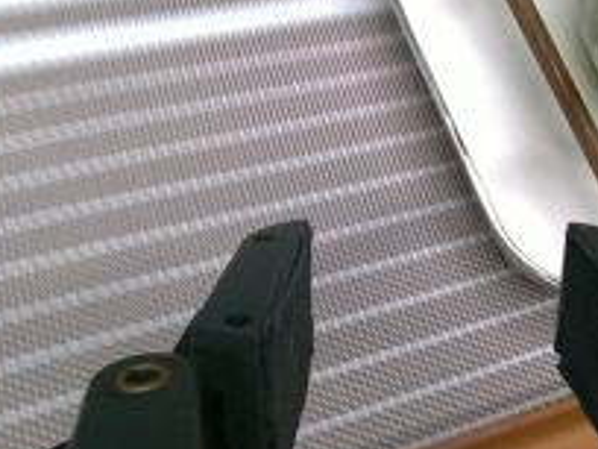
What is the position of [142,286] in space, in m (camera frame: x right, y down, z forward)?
(-0.041, 0.017, 0.178)

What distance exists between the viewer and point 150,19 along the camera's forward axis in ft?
0.704

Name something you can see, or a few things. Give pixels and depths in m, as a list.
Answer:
- small white rectangular dish (537, 142): 0.198 m

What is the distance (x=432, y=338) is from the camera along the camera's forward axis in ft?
0.568

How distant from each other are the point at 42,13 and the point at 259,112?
0.073 m

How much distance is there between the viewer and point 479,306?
0.582 feet

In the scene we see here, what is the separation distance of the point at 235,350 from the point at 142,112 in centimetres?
13.6

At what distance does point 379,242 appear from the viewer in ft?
0.607

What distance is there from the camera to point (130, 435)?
6.5cm

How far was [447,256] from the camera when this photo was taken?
184 mm

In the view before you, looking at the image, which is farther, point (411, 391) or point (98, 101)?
point (98, 101)

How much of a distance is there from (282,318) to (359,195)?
0.109m

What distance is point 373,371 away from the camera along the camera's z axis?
0.169m

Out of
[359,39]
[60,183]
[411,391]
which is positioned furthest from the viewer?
[359,39]

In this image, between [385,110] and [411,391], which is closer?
[411,391]

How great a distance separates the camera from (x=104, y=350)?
0.170 metres

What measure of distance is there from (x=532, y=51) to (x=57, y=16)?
147 mm

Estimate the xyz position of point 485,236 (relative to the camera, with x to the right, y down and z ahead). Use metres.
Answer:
(0.056, 0.003, 0.187)
